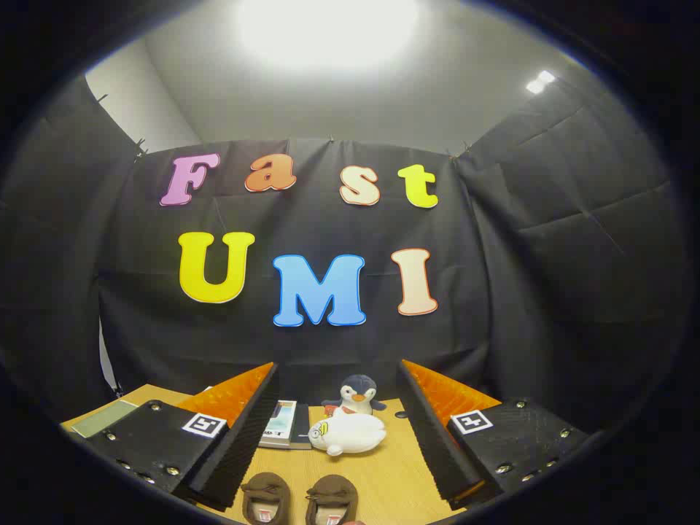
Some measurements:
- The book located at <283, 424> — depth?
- 18.9 inches
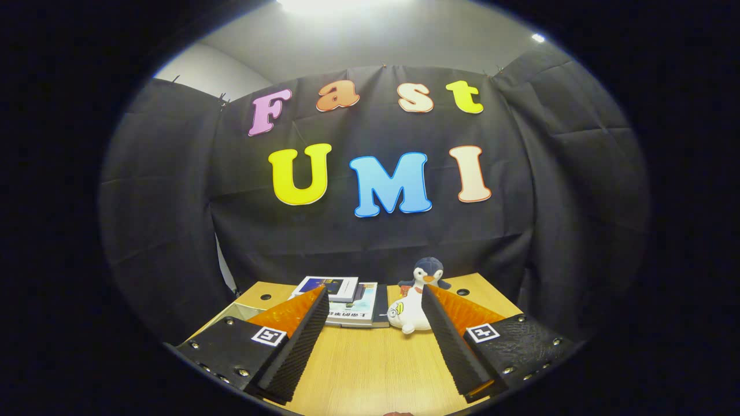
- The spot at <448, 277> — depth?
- 32.8 inches
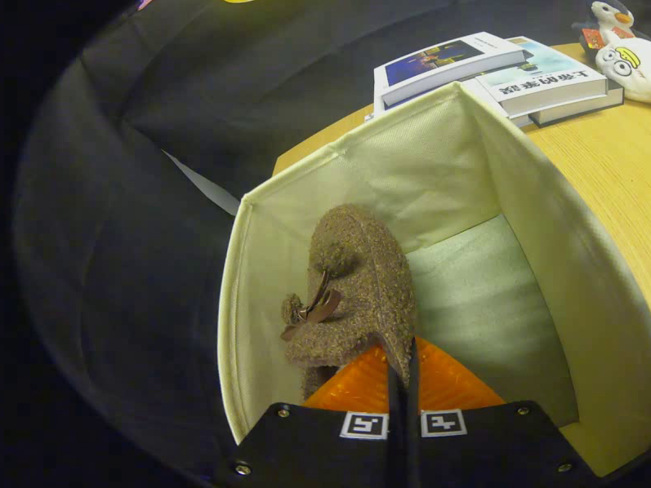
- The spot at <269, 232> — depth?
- 8.9 inches
